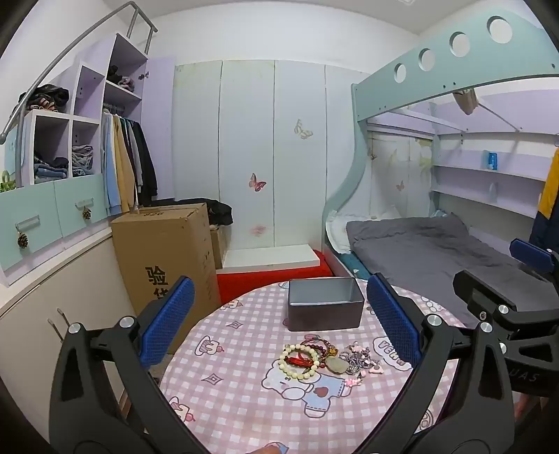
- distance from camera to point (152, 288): 2.8 feet
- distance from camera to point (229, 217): 4.6 feet
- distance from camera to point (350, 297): 1.5 feet
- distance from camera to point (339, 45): 4.4 feet
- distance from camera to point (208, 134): 4.6 feet
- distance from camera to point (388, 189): 5.4 feet
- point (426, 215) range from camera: 5.7 feet
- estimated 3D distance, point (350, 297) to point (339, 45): 6.1 feet
